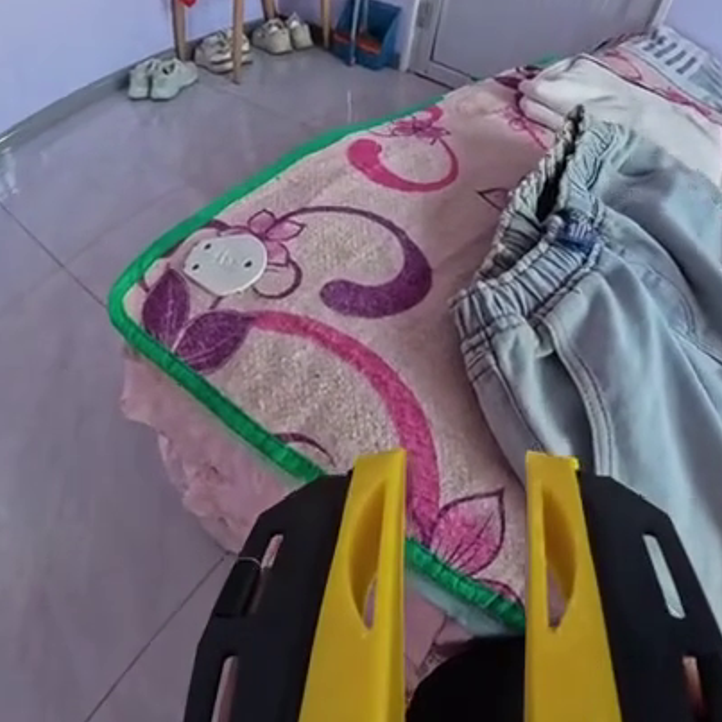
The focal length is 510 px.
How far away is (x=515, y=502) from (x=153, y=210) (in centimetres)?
222.5

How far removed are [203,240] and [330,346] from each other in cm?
24.1

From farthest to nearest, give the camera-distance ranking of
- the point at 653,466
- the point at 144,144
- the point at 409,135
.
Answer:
the point at 144,144 → the point at 409,135 → the point at 653,466

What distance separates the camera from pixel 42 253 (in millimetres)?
2052

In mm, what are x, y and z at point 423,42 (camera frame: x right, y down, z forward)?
(297, -2039, 2907)

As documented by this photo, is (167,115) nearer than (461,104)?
No

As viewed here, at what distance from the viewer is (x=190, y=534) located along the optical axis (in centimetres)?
135.0

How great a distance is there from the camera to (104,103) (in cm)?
292.2

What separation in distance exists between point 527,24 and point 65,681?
3425 mm

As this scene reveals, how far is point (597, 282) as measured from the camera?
0.509 meters

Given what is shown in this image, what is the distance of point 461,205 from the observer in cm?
74.5

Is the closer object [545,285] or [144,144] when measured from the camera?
[545,285]

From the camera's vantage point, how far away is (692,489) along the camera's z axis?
0.448 metres

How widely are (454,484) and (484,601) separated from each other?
0.409ft

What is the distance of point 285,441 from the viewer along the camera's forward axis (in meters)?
0.531

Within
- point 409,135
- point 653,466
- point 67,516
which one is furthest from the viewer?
point 67,516

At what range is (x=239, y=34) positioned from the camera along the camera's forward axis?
2844 millimetres

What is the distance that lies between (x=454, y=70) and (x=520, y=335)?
3033 millimetres

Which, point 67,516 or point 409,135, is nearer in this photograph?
point 409,135

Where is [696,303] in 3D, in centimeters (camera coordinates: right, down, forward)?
(45.9, -9.8, 60.2)

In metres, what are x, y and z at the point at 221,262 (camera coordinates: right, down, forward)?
(-0.177, -0.126, 0.635)

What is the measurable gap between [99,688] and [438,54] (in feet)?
11.434

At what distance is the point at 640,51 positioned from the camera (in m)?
1.474
